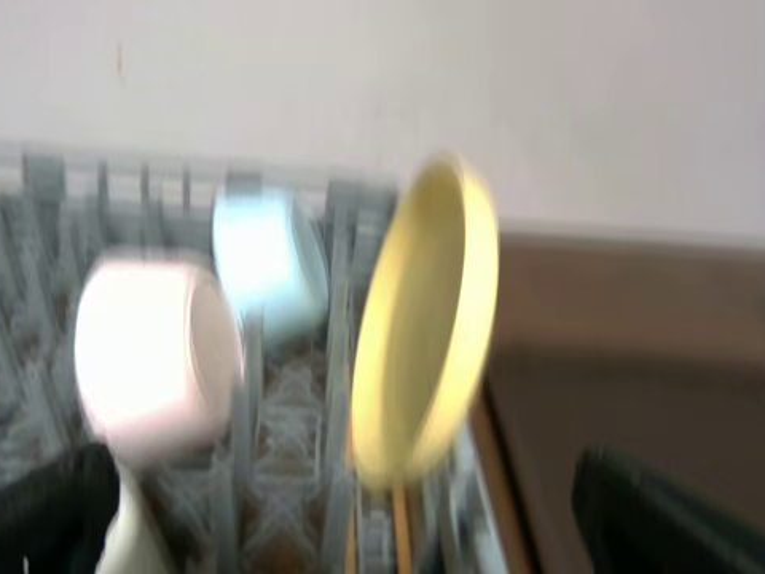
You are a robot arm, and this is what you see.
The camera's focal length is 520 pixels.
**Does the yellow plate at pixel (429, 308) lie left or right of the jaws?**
right

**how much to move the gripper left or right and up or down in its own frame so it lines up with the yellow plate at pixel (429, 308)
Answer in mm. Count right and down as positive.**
(55, 80)

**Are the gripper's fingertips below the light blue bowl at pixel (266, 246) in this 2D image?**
yes

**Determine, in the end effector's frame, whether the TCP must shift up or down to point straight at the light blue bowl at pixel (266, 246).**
down

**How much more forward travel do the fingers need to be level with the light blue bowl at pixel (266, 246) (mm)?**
246

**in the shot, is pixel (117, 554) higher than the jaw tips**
no

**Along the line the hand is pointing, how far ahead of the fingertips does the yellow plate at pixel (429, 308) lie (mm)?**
211

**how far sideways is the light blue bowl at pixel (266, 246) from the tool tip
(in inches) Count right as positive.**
-1.9

